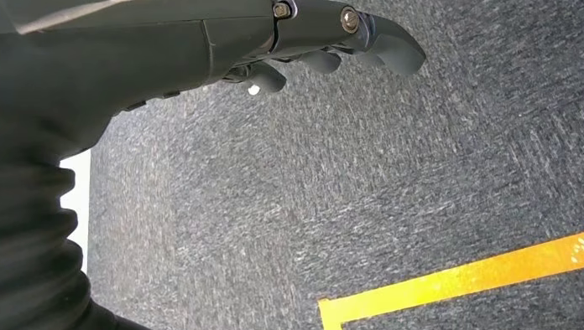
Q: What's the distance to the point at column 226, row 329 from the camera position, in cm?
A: 91.9 centimeters.
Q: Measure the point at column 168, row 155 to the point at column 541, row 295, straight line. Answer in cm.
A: 105.8 centimeters.
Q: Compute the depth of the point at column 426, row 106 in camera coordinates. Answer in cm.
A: 66.0 centimeters.
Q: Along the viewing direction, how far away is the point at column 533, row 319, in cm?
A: 50.4 centimeters.
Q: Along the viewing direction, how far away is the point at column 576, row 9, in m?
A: 0.522 meters.
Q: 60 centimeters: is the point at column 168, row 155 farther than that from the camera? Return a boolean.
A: True
